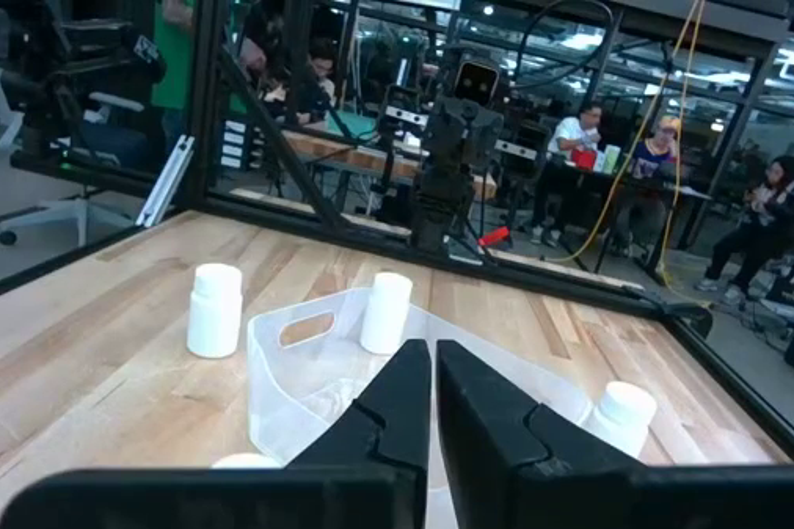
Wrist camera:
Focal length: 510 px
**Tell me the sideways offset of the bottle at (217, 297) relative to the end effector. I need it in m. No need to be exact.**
left: 0.15 meters

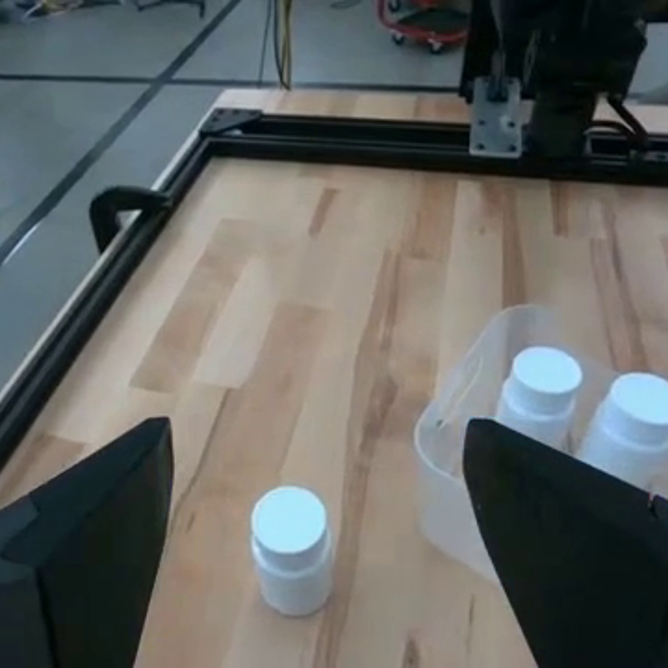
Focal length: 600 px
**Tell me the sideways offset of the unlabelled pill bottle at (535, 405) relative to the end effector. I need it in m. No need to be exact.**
right: 0.14 meters

